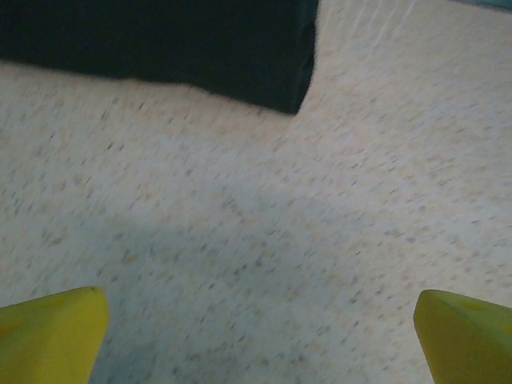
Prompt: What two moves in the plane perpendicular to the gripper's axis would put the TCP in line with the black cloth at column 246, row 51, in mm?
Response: left by 10 millimetres, up by 62 millimetres

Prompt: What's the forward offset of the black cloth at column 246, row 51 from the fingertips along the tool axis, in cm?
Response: 14.8 centimetres

